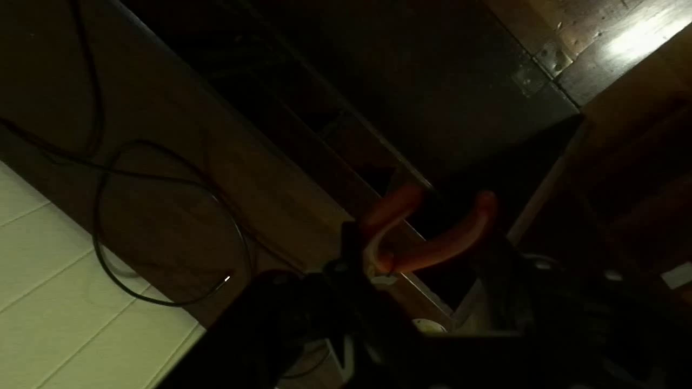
Order the spot at (119, 282) and the spot at (477, 97) by distance to the camera: which is closest? Reply in plain English. Answer: The spot at (119, 282) is nearer.
Is the spot at (382, 39) nearer the camera than the spot at (122, 354), or is it the reverse? Reply in plain English. Answer: The spot at (122, 354) is nearer.
is the spot at (279, 208) further away than 20 centimeters from cam Answer: yes
What's the depth to the spot at (637, 141)? Reply in plain English. Answer: That's 54.7 centimeters.
Checking: how far is the spot at (486, 23) from my camera right now? Reply in plain English. Answer: Its depth is about 51.9 centimeters.
If I drew a straight line from the spot at (122, 354) to the spot at (279, 208), how long would it be? Reply in plain English. Answer: It's about 25.2 centimeters.
